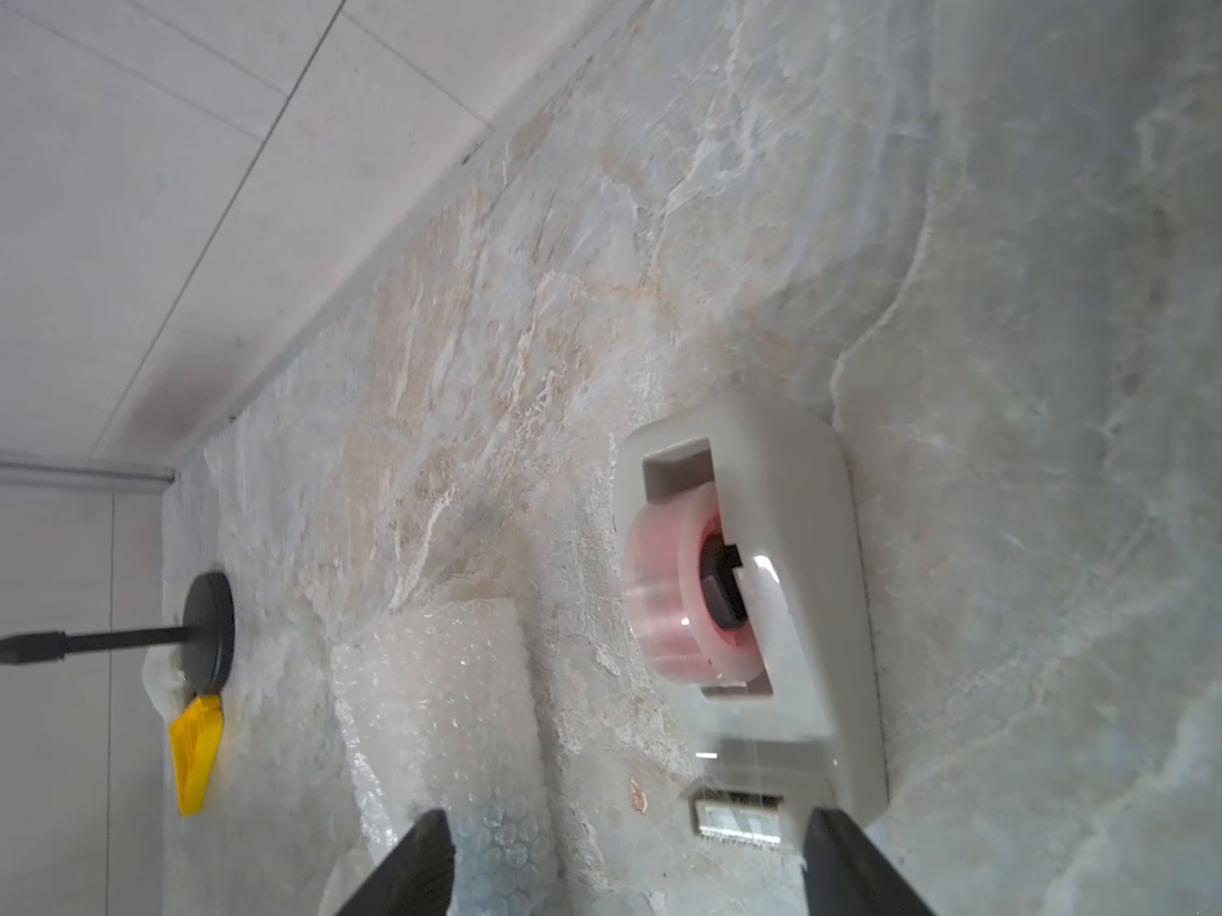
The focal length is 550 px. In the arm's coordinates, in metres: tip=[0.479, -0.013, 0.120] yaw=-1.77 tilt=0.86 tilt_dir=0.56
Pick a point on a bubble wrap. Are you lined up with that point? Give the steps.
Bubble wrap: at (432, 692)
Going straight down, the gripper lands at: (797, 739)
Offset right in the image: about -0.147 m
Offset up in the image: about -0.003 m
Image right, in the arm's axes = (cos(yaw), sin(yaw)) = (cos(-1.77), sin(-1.77)) = (-0.198, -0.980)
Image up, in the arm's axes = (-sin(yaw), cos(yaw)) = (0.980, -0.198)
Move = offset right * image right + offset up * image up = -0.147 * (-0.198, -0.980) + (-0.003) * (0.980, -0.198) = (0.026, 0.145) m
Target = tip + move = (0.479, -0.013) + (0.026, 0.145) = (0.505, 0.132) m
Length of the move = sqrt(0.026^2 + 0.145^2) = 0.147 m
Lined up (within 0.02 m)? 0.147 >= 0.02, so no
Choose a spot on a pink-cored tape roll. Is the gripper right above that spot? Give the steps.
Pink-cored tape roll: at (693, 651)
Going straight down, the gripper lands at: (797, 739)
Offset right in the image: about -0.015 m
Offset up in the image: about 0.024 m
Image right, in the arm's axes = (cos(yaw), sin(yaw)) = (cos(-1.77), sin(-1.77)) = (-0.198, -0.980)
Image up, in the arm's axes = (-sin(yaw), cos(yaw)) = (0.980, -0.198)
Move = offset right * image right + offset up * image up = -0.015 * (-0.198, -0.980) + 0.024 * (0.980, -0.198) = (0.026, 0.010) m
Target = tip + move = (0.479, -0.013) + (0.026, 0.010) = (0.505, -0.003) m
Length of the move = sqrt(0.026^2 + 0.010^2) = 0.028 m
Lined up (within 0.02 m)? 0.028 >= 0.02, so no
